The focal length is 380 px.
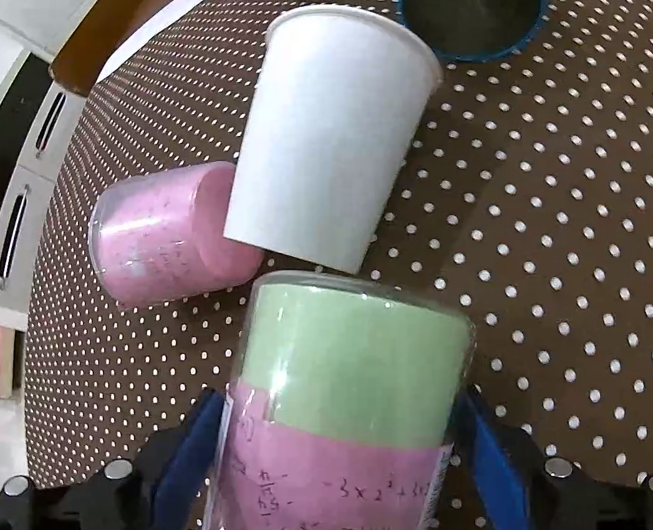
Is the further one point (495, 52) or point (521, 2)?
point (495, 52)

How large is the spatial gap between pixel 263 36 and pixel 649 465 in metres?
0.340

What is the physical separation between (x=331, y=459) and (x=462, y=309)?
0.080 metres

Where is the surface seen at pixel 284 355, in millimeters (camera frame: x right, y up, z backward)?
(-10, -21, -89)

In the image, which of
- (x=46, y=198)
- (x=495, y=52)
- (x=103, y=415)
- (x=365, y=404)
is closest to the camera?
(x=365, y=404)

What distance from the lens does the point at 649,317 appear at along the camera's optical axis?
0.323ft

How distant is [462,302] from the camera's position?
13.7 cm

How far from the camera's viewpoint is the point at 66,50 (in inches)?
20.94

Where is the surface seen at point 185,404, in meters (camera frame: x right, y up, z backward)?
(-0.076, -0.074, -0.187)

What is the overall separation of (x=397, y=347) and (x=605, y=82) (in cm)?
15.7

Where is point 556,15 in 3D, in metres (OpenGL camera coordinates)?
(0.120, 0.137, -0.146)

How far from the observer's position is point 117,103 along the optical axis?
0.368m

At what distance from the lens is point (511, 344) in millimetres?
122

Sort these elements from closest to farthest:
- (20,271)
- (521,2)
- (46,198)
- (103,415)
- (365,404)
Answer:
(365,404), (521,2), (103,415), (20,271), (46,198)

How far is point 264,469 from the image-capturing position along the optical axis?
0.267ft

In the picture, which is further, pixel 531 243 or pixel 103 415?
pixel 103 415

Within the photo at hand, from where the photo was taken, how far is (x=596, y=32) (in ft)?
0.435

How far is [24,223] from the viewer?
2.947 ft

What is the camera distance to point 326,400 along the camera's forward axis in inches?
3.23

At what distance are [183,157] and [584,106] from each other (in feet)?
0.801

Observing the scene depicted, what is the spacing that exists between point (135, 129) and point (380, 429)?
1.136 feet

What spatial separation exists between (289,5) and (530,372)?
302mm

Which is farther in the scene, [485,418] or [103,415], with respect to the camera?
[103,415]
